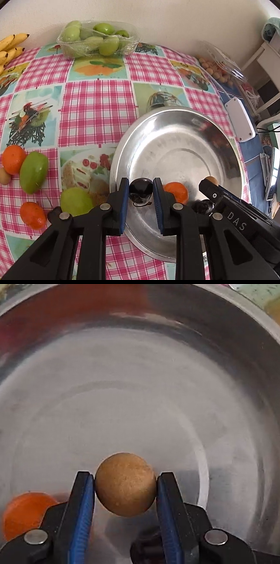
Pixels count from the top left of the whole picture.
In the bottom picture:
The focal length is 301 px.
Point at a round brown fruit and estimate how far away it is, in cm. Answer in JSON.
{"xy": [126, 483], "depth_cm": 11.4}
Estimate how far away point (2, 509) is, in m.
0.165
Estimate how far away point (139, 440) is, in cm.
16.0
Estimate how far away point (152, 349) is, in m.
0.170
